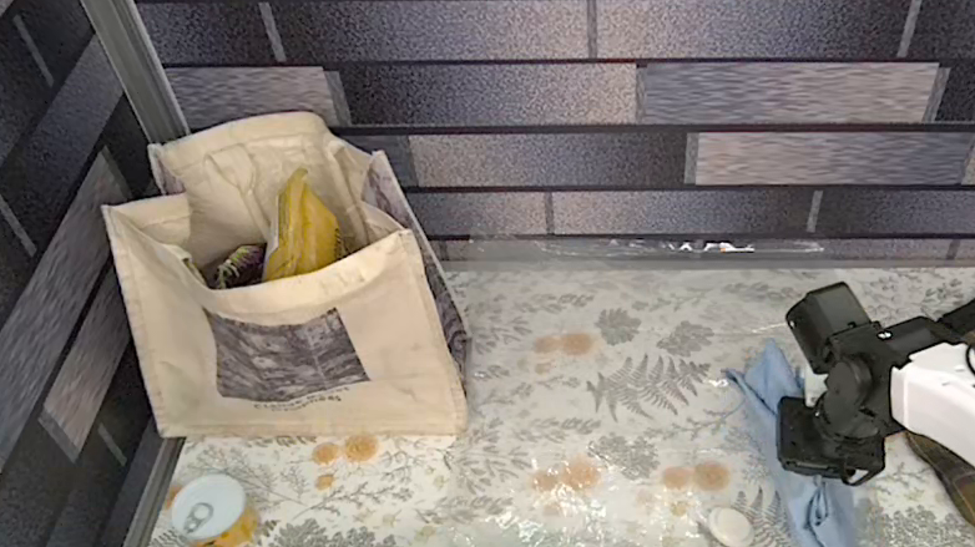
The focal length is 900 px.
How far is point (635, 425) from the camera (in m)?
1.07
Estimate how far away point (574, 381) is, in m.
1.12
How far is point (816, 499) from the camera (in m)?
0.89
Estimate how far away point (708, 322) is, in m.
1.18
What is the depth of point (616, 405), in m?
1.09
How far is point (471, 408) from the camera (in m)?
1.08
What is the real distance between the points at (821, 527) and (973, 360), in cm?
28.0
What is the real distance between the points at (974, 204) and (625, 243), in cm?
47.1
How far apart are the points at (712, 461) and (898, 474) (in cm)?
21.1
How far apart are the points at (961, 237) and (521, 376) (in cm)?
62.9
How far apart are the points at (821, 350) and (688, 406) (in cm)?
32.5
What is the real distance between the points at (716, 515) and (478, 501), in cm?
26.4
